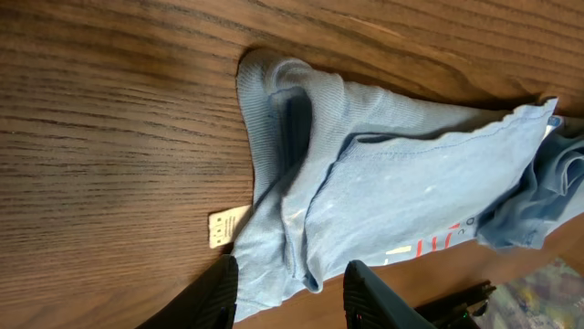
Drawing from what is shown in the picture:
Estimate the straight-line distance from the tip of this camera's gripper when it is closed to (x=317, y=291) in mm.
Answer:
109

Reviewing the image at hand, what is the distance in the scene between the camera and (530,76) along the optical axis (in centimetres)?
19.7

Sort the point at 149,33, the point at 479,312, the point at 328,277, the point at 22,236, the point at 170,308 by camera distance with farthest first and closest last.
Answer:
1. the point at 479,312
2. the point at 328,277
3. the point at 22,236
4. the point at 149,33
5. the point at 170,308

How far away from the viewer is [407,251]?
266 mm

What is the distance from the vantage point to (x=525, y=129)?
0.663ft

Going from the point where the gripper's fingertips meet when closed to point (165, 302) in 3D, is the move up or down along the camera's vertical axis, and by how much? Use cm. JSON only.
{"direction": "down", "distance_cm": 5.2}

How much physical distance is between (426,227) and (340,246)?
84 millimetres

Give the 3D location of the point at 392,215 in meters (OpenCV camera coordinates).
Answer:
(0.068, 0.034, 0.203)

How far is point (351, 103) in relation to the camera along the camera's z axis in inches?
4.23

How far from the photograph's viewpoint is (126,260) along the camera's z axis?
14.9 cm

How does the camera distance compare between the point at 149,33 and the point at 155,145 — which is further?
the point at 155,145

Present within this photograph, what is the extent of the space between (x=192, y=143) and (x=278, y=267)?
0.347 ft

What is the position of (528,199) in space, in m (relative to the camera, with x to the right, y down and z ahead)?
(0.213, 0.031, 0.265)

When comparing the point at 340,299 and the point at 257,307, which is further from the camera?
the point at 340,299

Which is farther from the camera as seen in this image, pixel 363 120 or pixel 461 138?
pixel 461 138

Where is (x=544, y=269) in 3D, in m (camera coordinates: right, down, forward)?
(0.681, 0.281, 0.795)

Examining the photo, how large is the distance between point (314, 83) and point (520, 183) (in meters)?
0.268

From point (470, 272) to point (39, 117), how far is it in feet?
1.896

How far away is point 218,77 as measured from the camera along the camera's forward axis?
11.1 cm

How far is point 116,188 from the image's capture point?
0.399 feet

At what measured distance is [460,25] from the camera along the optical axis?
0.144 meters

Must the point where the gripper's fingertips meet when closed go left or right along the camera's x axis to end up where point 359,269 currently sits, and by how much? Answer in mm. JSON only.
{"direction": "right", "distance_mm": 19}

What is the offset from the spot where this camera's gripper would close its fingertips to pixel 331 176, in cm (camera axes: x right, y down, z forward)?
(1.9, -2.8, 4.3)

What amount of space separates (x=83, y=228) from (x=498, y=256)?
0.592m

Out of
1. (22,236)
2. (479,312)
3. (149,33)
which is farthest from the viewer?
(479,312)

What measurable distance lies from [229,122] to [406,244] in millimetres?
192

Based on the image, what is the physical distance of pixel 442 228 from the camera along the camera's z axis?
0.833 ft
